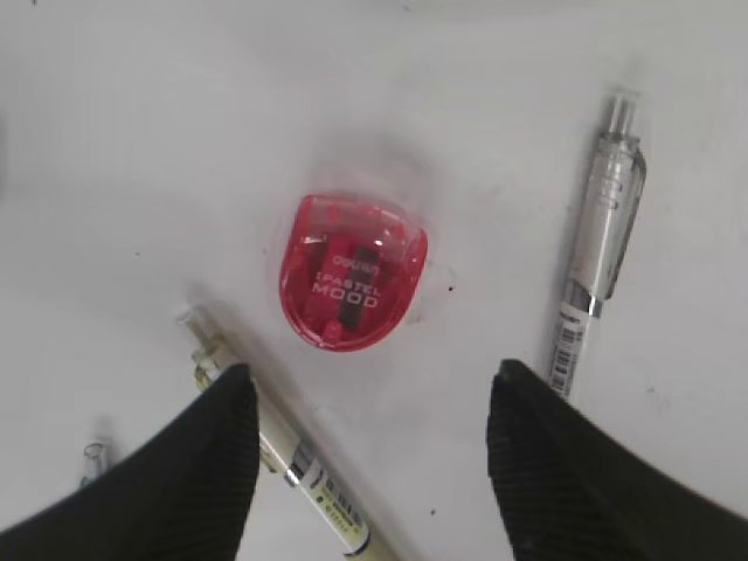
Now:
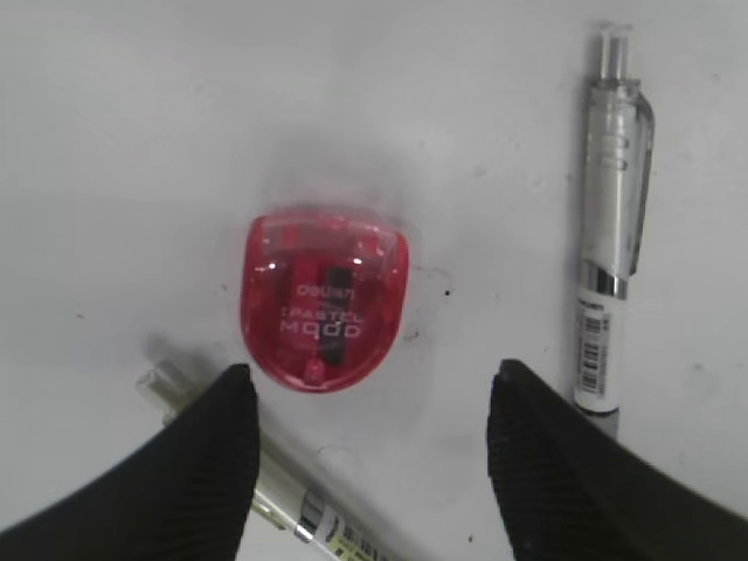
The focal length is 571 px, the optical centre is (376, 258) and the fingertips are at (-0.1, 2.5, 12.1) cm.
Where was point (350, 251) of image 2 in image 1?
[379, 236]
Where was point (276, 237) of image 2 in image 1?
[321, 213]
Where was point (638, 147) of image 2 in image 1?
[629, 193]
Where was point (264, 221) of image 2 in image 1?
[313, 198]
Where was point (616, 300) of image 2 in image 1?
[591, 317]
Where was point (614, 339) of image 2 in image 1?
[584, 350]
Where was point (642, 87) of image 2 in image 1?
[641, 144]
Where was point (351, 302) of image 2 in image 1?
[374, 277]
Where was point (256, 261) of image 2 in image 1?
[302, 229]
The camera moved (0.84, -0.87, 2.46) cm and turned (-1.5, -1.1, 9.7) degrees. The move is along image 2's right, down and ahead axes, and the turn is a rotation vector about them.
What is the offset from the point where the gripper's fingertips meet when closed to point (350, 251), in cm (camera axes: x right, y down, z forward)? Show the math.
In image 1: (379, 236)
Lens distortion: small
Without the rotation = (379, 236) rotated by (1.5, 1.1, -9.7) degrees = (385, 220)
Shift in x = 385 - 350 = 35 px
Pixels from centre = 385 - 376 = 9 px
Depth = (focal length * move right - pixels from centre * move ahead) / shift = (571 * 0.84 - 9 * 2.46) / 35 = (479.64 - 22.14) / 35 = 457.5 / 35 = 13.1 cm
Right of the camera = (x - centre x) * depth / focal length = (350 - 376) * 13.1 / 571 = -0.6 cm
Down from the camera = (y - centre y) * depth / focal length = (251 - 258) * 13.1 / 571 = -0.2 cm
From the fingertips = (right, down, depth) - fingertips = (-0.6, -0.2, 13.1) - (-0.1, 2.5, 12.1) = (-0.5, -2.7, 1.0) cm
Between the fingers? no
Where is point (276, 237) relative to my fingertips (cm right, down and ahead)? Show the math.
In image 1: (321, 213)
Lens distortion: small
Without the rotation = (321, 213) rotated by (1.5, 1.1, -9.7) degrees = (324, 207)
Shift in x = 324 - 276 = 48 px
Pixels from centre = 324 - 376 = -52 px
Depth = (focal length * move right - pixels from centre * move ahead) / shift = (571 * 0.84 - (-52) * 2.46) / 48 = (479.64 - (-127.92)) / 48 = 607.56 / 48 = 12.7 cm
Right of the camera = (x - centre x) * depth / focal length = (276 - 376) * 12.7 / 571 = -2.2 cm
Down from the camera = (y - centre y) * depth / focal length = (237 - 258) * 12.7 / 571 = -0.5 cm
From the fingertips = (right, down, depth) - fingertips = (-2.2, -0.5, 12.7) - (-0.1, 2.5, 12.1) = (-2.1, -3.0, 0.6) cm
Between the fingers? no
